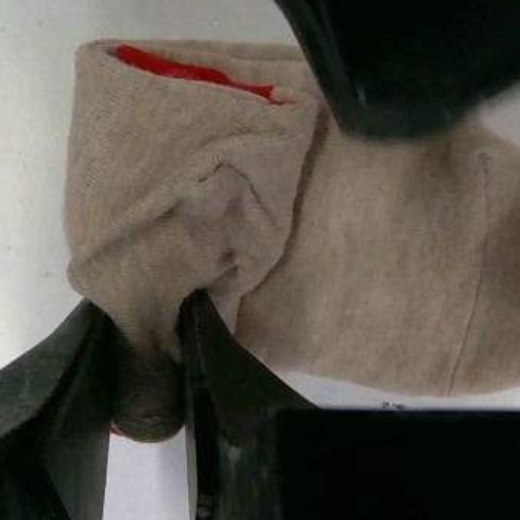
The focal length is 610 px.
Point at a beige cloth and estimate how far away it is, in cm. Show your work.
Position in the image: (422, 280)
Edge pixels: (288, 47), (336, 376)
Size in pixels = √((336 - 288)² + (376 - 47)²) = 332 px
Physical size ≈ 7.9 cm
Depth = focal length · physical size / size in pixels = 610 · 7.9 / 332 = 14.5 cm
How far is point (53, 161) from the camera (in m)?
0.16
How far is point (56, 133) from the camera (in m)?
0.15
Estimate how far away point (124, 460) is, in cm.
19.0
